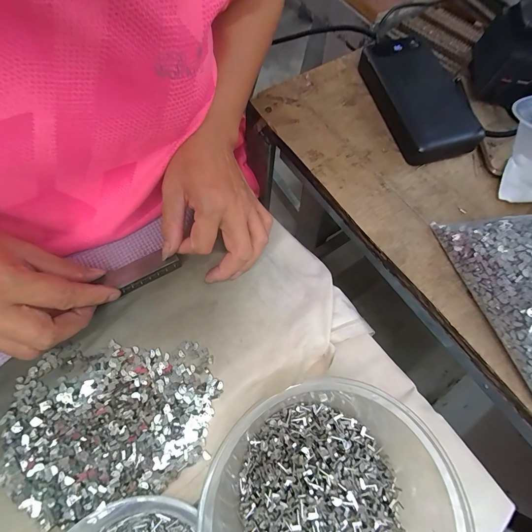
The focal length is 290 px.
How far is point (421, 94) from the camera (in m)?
0.298
